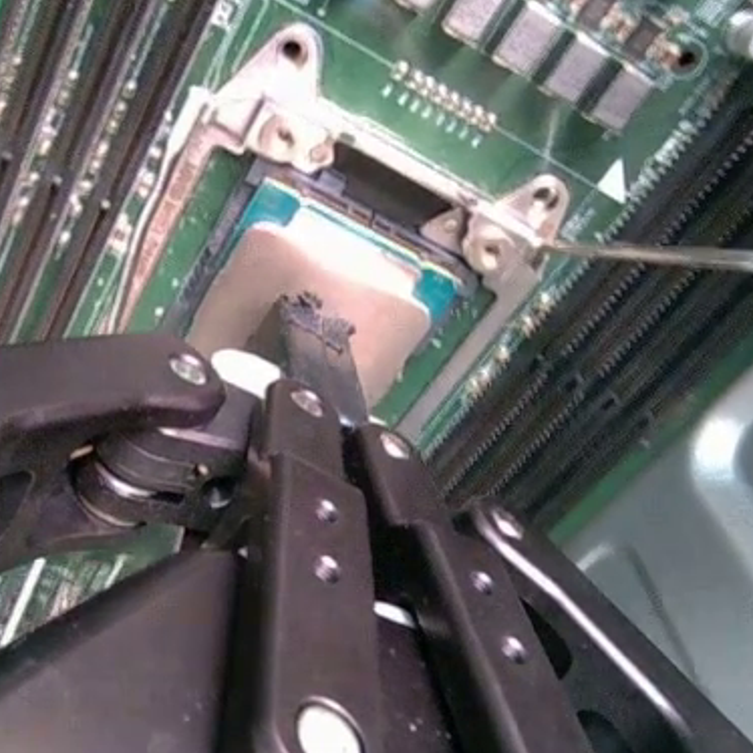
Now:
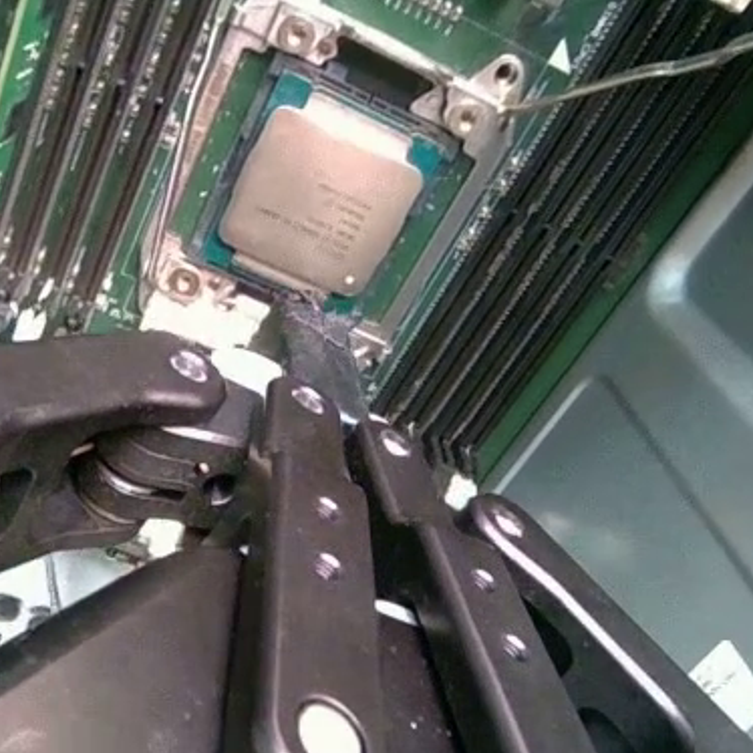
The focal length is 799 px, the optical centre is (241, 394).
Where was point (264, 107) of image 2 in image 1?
[238, 221]
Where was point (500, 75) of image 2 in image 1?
[537, 197]
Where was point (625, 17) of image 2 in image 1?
[702, 145]
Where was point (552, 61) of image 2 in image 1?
[602, 186]
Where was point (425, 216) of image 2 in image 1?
[430, 353]
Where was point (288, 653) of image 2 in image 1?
on the gripper
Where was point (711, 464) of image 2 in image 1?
out of view
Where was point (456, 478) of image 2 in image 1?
hidden
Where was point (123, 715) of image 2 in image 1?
on the gripper
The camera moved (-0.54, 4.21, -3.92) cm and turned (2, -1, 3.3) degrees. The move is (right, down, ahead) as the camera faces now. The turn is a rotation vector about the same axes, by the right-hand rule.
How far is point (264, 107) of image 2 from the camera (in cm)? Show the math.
Same point in image 1: (238, 221)
Lens distortion: small
Without the rotation = (238, 221) rotated by (-2, 1, -3.3) degrees = (243, 250)
Shift in y = 250 - 107 = 143 px
Pixels from centre = 250 - 394 = -144 px
Depth = (focal length · move down - pixels from centre · move ahead) / shift = (799 · 4.21 - (-144) · (-3.92)) / 143 = (3363.79 - 564.48) / 143 = 2799.31 / 143 = 19.6 cm
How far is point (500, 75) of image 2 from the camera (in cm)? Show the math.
Same point in image 1: (537, 197)
Lens distortion: small
Without the rotation = (537, 197) rotated by (-2, 1, -3.3) degrees = (539, 208)
Shift in y = 208 - 75 = 133 px
Pixels from centre = 208 - 394 = -186 px
Depth = (focal length · move down - pixels from centre · move ahead) / shift = (799 · 4.21 - (-186) · (-3.92)) / 133 = (3363.79 - 729.12) / 133 = 2634.67 / 133 = 19.8 cm
